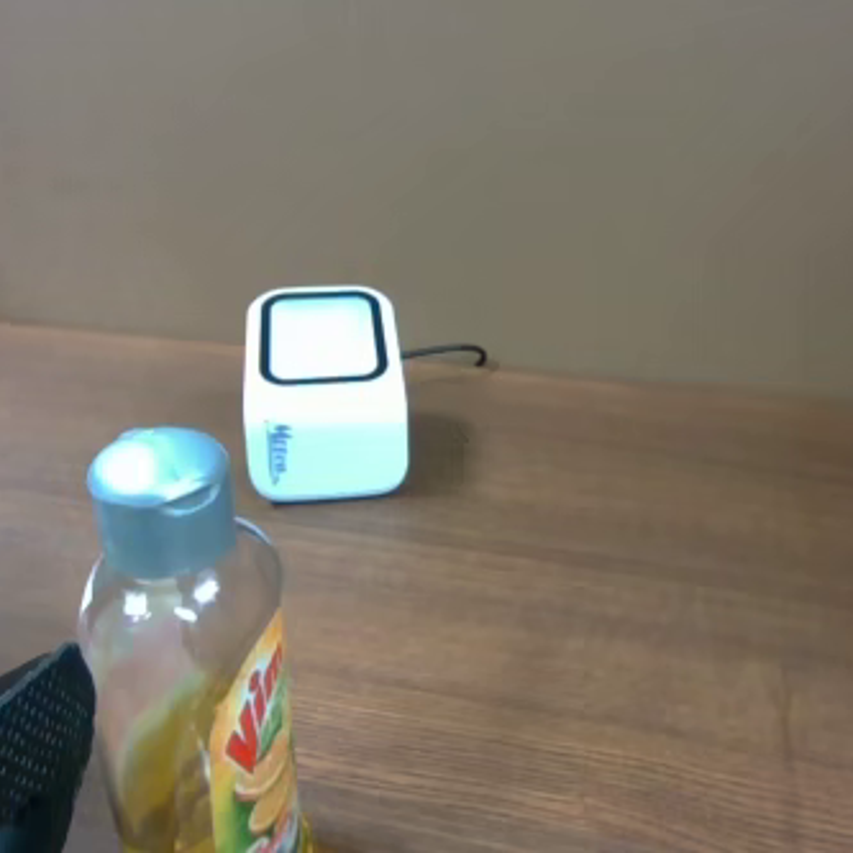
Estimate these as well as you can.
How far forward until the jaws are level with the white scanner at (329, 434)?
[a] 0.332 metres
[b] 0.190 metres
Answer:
a
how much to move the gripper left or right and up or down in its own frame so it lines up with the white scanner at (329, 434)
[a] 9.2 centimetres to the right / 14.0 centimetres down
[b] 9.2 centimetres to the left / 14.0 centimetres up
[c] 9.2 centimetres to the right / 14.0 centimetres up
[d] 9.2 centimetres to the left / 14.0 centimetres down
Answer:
d
